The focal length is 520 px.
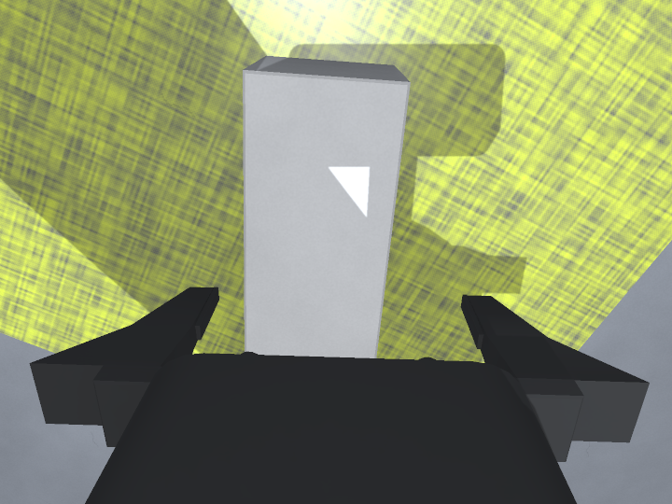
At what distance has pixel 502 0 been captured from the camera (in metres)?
0.18

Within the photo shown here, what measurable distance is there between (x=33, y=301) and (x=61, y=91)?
98 millimetres

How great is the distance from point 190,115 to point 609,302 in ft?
0.65

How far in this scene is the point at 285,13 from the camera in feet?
0.61

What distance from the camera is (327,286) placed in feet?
0.57

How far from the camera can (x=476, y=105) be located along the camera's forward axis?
0.650 ft

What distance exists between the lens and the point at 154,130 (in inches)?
8.00

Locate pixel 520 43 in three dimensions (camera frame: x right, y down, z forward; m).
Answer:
(0.067, -0.076, 0.189)

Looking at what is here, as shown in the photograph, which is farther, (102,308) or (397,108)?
(102,308)

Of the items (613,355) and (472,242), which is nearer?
(472,242)

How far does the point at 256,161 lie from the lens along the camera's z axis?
0.508ft

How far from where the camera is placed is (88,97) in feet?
0.65

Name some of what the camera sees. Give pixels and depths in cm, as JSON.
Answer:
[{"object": "box", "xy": [318, 203], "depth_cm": 16.0}]

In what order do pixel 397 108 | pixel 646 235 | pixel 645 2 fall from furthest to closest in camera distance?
pixel 646 235 > pixel 645 2 > pixel 397 108

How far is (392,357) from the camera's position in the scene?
0.25 metres

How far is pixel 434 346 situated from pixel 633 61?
0.465 feet

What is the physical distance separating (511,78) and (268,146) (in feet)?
0.33

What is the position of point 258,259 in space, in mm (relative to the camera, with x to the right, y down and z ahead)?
(-25, 3, 169)
